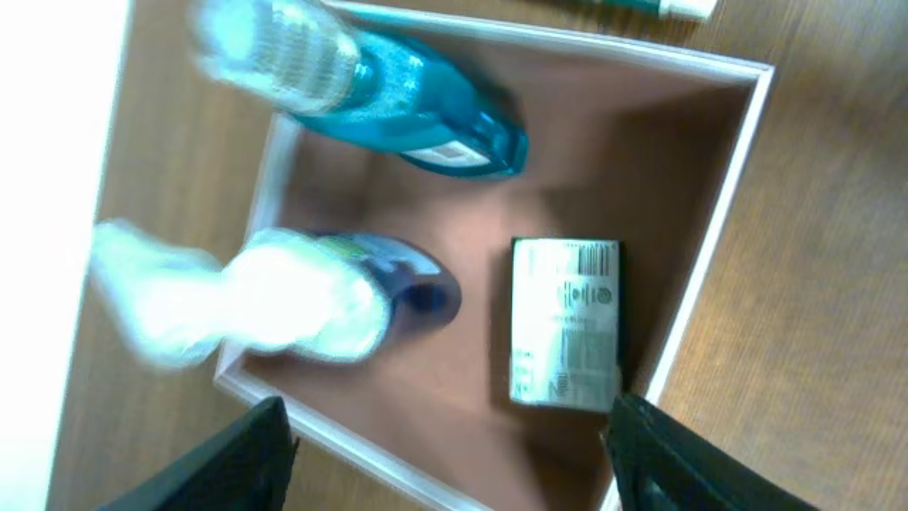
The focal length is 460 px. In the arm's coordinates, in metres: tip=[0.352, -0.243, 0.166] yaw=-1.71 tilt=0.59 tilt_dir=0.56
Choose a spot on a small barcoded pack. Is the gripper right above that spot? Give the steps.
Small barcoded pack: at (563, 325)
Going straight down, the gripper lands at: (574, 320)
Offset right in the image ~ -0.005 m
Offset up in the image ~ -0.003 m
Image right, in the arm's axes = (cos(yaw), sin(yaw)) = (cos(-1.71), sin(-1.71)) = (-0.139, -0.990)
Image up, in the arm's axes = (-sin(yaw), cos(yaw)) = (0.990, -0.139)
Move = offset right * image right + offset up * image up = -0.005 * (-0.139, -0.990) + (-0.003) * (0.990, -0.139) = (-0.002, 0.005) m
Goal = tip + move = (0.352, -0.243) + (-0.002, 0.005) = (0.350, -0.238) m
Length of the move = sqrt((-0.002)**2 + 0.005**2) = 0.005 m
Lined up (within 0.02 m)? 0.005 < 0.02, so yes
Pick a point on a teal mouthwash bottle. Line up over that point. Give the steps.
Teal mouthwash bottle: at (412, 105)
Going straight down, the gripper lands at: (574, 320)
Offset right in the image ~ -0.036 m
Offset up in the image ~ 0.082 m
Image right, in the arm's axes = (cos(yaw), sin(yaw)) = (cos(-1.71), sin(-1.71)) = (-0.139, -0.990)
Image up, in the arm's axes = (-sin(yaw), cos(yaw)) = (0.990, -0.139)
Move = offset right * image right + offset up * image up = -0.036 * (-0.139, -0.990) + 0.082 * (0.990, -0.139) = (0.086, 0.024) m
Goal = tip + move = (0.352, -0.243) + (0.086, 0.024) = (0.438, -0.219) m
Length of the move = sqrt(0.086**2 + 0.024**2) = 0.089 m
Lined up to begin with (within 0.02 m)? 0.089 >= 0.02, so no
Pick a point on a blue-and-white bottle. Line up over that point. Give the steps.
Blue-and-white bottle: at (327, 290)
Going straight down, the gripper lands at: (574, 320)
Offset right in the image ~ -0.085 m
Offset up in the image ~ 0.018 m
Image right, in the arm's axes = (cos(yaw), sin(yaw)) = (cos(-1.71), sin(-1.71)) = (-0.139, -0.990)
Image up, in the arm's axes = (-sin(yaw), cos(yaw)) = (0.990, -0.139)
Move = offset right * image right + offset up * image up = -0.085 * (-0.139, -0.990) + 0.018 * (0.990, -0.139) = (0.030, 0.082) m
Goal = tip + move = (0.352, -0.243) + (0.030, 0.082) = (0.382, -0.161) m
Length of the move = sqrt(0.030**2 + 0.082**2) = 0.087 m
Lined up to begin with (within 0.02 m)? 0.087 >= 0.02, so no
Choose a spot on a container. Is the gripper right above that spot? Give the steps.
Container: at (710, 226)
Going straight down, the gripper lands at: (574, 320)
Offset right in the image ~ 0.054 m
Offset up in the image ~ 0.044 m
Image right, in the arm's axes = (cos(yaw), sin(yaw)) = (cos(-1.71), sin(-1.71)) = (-0.139, -0.990)
Image up, in the arm's axes = (-sin(yaw), cos(yaw)) = (0.990, -0.139)
Move = offset right * image right + offset up * image up = 0.054 * (-0.139, -0.990) + 0.044 * (0.990, -0.139) = (0.036, -0.060) m
Goal = tip + move = (0.352, -0.243) + (0.036, -0.060) = (0.388, -0.303) m
Length of the move = sqrt(0.036**2 + (-0.060)**2) = 0.070 m
Lined up (within 0.02 m)? 0.070 >= 0.02, so no
